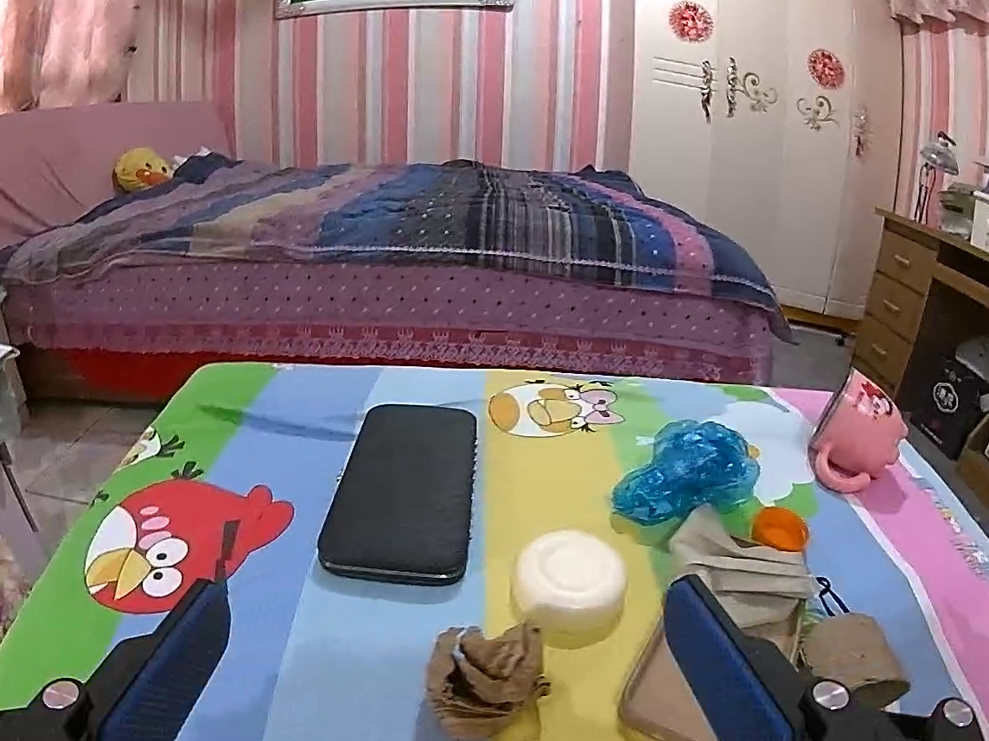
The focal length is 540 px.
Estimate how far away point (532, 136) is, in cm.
256.5
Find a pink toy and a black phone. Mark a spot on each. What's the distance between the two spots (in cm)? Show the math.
Pink toy: pixel (854, 444), depth ≈ 32.8 cm
Black phone: pixel (398, 522), depth ≈ 29.1 cm
Offset in the image plane ≈ 34.9 cm
Depth offset = 32.8 - 29.1 = 3.7 cm
Total distance = √(offset in the image plane² + depth offset²) = √(34.9² + 3.7²) = 35.1 cm
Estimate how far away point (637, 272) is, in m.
1.00
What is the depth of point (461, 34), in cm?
228.8
